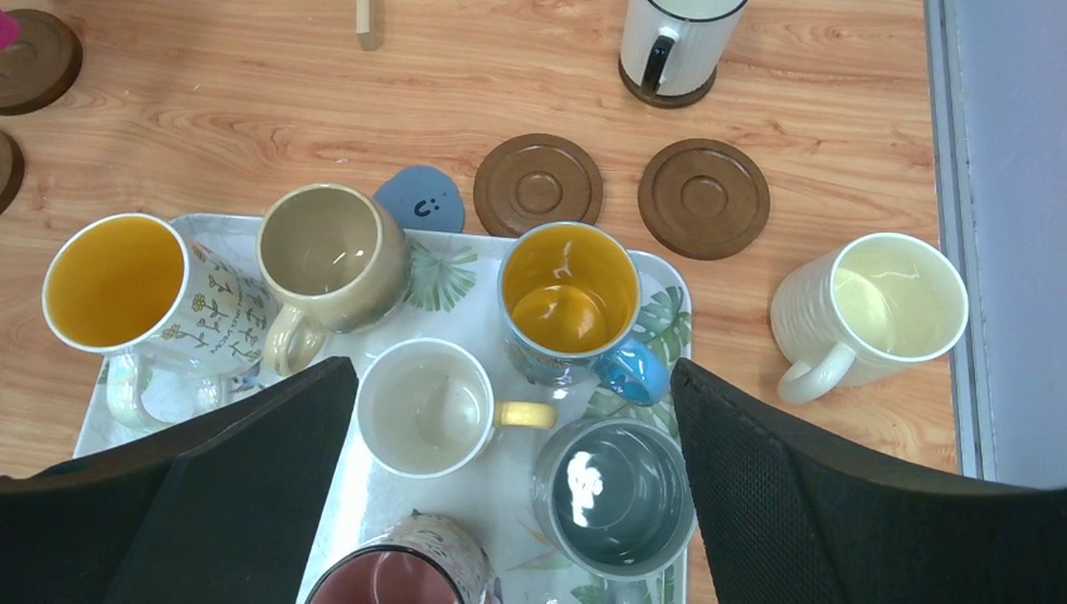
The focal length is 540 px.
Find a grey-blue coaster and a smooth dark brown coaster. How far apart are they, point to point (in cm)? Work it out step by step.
Grey-blue coaster: pixel (417, 195), depth ≈ 46.7 cm
Smooth dark brown coaster: pixel (701, 191), depth ≈ 46.3 cm
Difference in the image plane ≈ 24.4 cm
Depth difference = 46.7 − 46.3 = 0.4 cm
Total distance = √(difference in the image plane² + depth difference²) = √(24.4² + 0.4²) = 24.4 cm
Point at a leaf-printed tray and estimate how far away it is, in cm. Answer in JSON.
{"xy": [480, 496], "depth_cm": 39.4}
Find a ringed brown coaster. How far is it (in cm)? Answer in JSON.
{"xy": [42, 57], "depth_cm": 50.1}
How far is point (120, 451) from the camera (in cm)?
8.4
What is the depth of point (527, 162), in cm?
46.9
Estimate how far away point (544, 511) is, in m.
0.327
